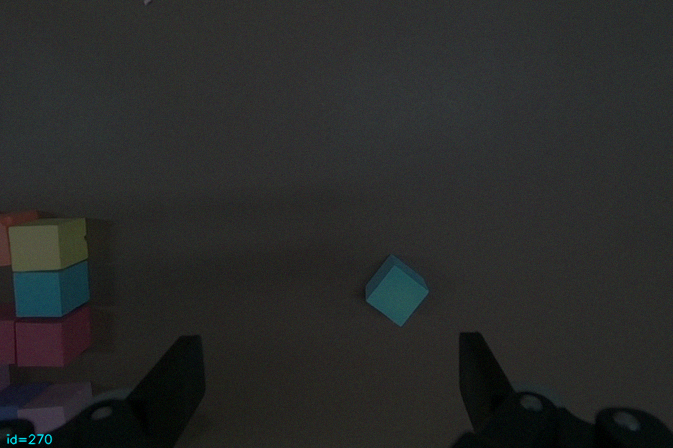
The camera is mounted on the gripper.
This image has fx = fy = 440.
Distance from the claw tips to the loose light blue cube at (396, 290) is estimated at 40.8 centimeters.
